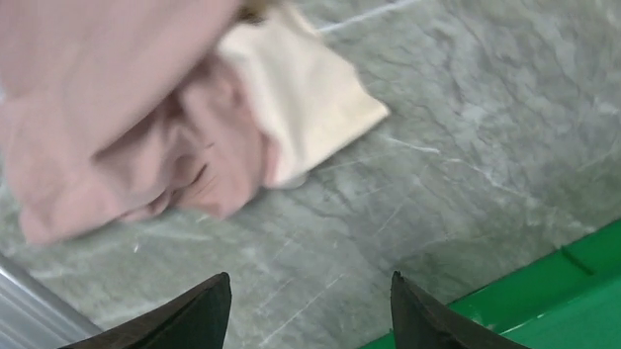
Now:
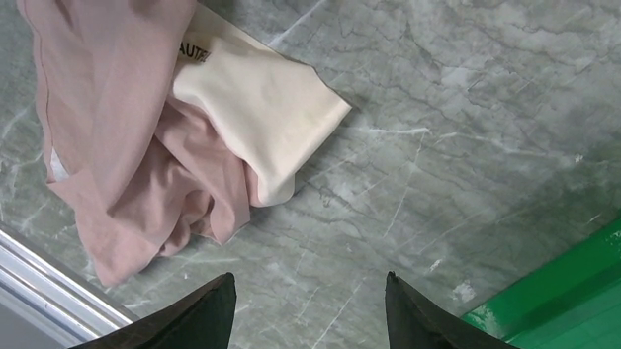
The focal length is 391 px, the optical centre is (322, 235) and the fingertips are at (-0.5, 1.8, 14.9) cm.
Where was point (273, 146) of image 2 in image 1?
[306, 131]
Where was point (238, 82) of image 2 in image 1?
[290, 57]
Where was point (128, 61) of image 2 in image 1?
out of view
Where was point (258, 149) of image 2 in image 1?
[293, 129]
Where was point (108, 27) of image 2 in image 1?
out of view
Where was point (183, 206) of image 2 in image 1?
[174, 169]
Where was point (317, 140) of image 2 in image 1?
[351, 136]
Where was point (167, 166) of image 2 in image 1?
[170, 123]
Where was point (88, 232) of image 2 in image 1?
[23, 175]
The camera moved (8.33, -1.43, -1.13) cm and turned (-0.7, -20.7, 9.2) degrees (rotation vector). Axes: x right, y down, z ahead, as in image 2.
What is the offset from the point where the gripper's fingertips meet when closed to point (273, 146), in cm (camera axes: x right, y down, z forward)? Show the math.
In image 1: (306, 131)
Lens distortion: small
Corrected for the turn = (306, 131) rotated by (0.7, 20.7, -9.2) degrees = (433, 113)
Parallax in x = 433 - 273 = 160 px
Pixels from centre = 433 - 322 = 111 px
Depth = (focal length * move right - pixels from centre * move ahead) / parallax = (391 * 8.33 - 111 * (-1.13)) / 160 = (3257.03 - (-125.43)) / 160 = 3382.46 / 160 = 21.1 cm
Right of the camera = (x - centre x) * depth / focal length = (273 - 322) * 21.1 / 391 = -2.6 cm
Down from the camera = (y - centre y) * depth / focal length = (146 - 235) * 21.1 / 391 = -4.8 cm
Offset = (right, down, depth) - fingertips = (-2.6, -4.8, 21.1) - (-0.5, 1.8, 14.9) = (-2.1, -6.6, 6.2) cm
If I closed now, would that point be between the fingertips? no
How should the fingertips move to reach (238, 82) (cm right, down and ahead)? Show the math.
In image 1: (290, 57)
Lens distortion: small
Corrected for the turn = (290, 57) rotated by (0.7, 20.7, -9.2) degrees = (404, 43)
Parallax in x = 404 - 238 = 166 px
Pixels from centre = 404 - 322 = 82 px
Depth = (focal length * move right - pixels from centre * move ahead) / parallax = (391 * 8.33 - 82 * (-1.13)) / 166 = (3257.03 - (-92.66)) / 166 = 3349.69 / 166 = 20.2 cm
Right of the camera = (x - centre x) * depth / focal length = (238 - 322) * 20.2 / 391 = -4.3 cm
Down from the camera = (y - centre y) * depth / focal length = (82 - 235) * 20.2 / 391 = -7.9 cm
Offset = (right, down, depth) - fingertips = (-4.3, -7.9, 20.2) - (-0.5, 1.8, 14.9) = (-3.8, -9.7, 5.3) cm
If I closed now, would that point be between the fingertips? no
